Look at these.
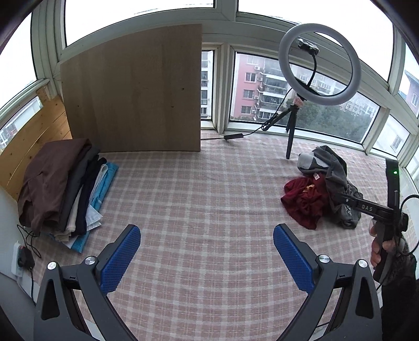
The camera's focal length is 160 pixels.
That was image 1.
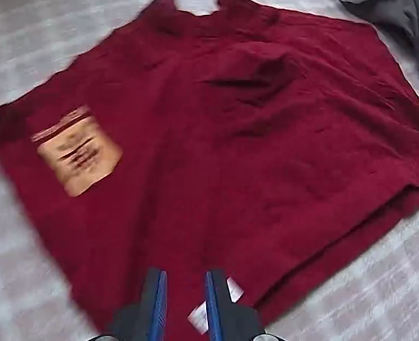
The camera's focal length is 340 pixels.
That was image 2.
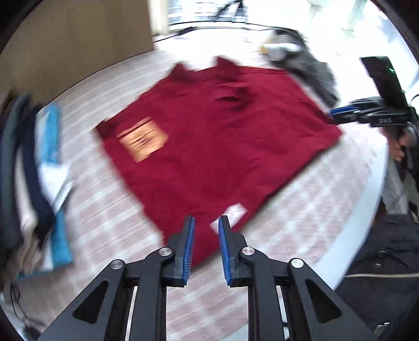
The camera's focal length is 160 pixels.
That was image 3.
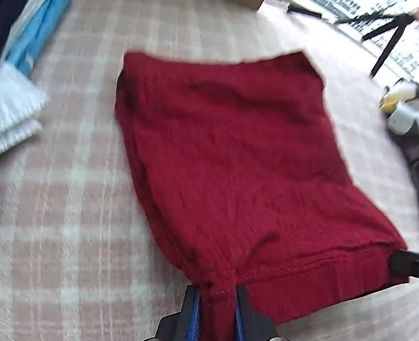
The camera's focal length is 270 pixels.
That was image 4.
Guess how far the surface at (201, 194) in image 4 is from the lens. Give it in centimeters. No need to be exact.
Approx. 17 centimeters.
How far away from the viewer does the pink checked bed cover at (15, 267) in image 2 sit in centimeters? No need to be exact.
Approx. 20 centimeters.
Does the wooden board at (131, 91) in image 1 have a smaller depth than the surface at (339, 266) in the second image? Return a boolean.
False
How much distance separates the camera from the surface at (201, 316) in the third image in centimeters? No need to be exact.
Approx. 16 centimeters.
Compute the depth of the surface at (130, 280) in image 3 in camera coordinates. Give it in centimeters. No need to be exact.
Approx. 6 centimeters.
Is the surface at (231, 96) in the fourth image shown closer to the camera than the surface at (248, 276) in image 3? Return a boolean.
False
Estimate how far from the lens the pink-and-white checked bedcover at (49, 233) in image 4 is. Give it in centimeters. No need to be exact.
Approx. 14 centimeters.
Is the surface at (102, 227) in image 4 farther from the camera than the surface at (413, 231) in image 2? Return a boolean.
False
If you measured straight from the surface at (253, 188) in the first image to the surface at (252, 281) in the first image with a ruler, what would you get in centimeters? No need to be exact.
Approx. 25 centimeters.
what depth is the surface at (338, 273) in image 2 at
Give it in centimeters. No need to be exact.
Approx. 25 centimeters.
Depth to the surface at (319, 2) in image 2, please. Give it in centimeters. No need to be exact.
Approx. 42 centimeters.
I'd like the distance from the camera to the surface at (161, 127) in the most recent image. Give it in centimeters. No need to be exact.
Approx. 19 centimeters.
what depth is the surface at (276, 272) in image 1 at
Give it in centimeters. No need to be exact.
Approx. 29 centimeters.
